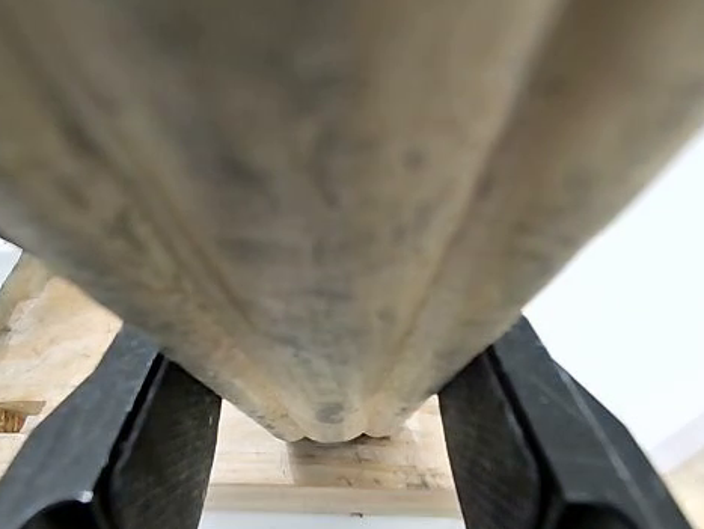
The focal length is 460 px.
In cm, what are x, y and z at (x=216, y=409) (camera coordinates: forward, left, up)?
(8.1, 2.4, -2.6)

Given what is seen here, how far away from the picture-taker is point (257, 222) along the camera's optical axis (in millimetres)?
43

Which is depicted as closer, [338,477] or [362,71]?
[362,71]

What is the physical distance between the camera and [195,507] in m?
0.07

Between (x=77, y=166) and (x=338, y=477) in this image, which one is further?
(x=338, y=477)

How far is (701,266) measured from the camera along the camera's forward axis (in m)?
0.19

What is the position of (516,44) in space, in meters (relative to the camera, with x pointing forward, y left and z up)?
(0.033, -0.011, 0.015)

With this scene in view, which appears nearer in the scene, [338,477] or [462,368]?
[462,368]

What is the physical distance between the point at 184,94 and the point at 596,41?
2.9 cm

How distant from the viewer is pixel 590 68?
0.03m

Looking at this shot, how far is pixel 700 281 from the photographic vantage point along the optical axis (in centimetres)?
18.5

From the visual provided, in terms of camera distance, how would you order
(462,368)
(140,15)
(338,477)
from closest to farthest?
1. (140,15)
2. (462,368)
3. (338,477)

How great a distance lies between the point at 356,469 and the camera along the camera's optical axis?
5.08 inches

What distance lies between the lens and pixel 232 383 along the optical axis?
71 mm

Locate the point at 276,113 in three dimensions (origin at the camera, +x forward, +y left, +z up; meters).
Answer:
(0.034, 0.006, 0.011)

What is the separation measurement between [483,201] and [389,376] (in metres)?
0.04

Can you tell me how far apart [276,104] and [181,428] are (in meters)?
0.05

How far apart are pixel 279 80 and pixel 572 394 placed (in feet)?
0.18

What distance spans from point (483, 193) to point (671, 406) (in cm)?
15.8

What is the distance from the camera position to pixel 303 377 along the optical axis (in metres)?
0.07

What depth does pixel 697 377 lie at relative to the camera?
162 mm

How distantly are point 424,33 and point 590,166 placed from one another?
0.063 feet

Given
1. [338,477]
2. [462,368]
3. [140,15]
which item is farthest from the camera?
[338,477]
